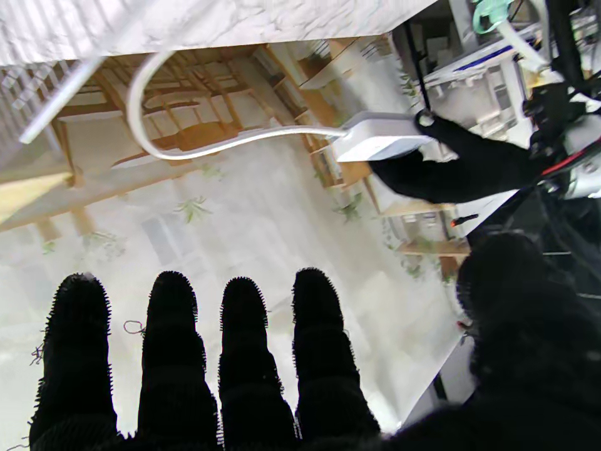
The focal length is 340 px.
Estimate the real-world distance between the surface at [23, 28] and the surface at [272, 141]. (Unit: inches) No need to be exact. Just about 25 in.
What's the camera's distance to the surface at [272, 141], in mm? I'd say 922 mm.
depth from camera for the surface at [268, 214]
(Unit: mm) 838 mm from the camera.
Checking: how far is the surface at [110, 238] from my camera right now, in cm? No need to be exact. The depth is 59 cm.
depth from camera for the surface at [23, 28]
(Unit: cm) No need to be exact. It's roughly 31 cm from the lens.
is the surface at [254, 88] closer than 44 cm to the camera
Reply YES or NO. NO
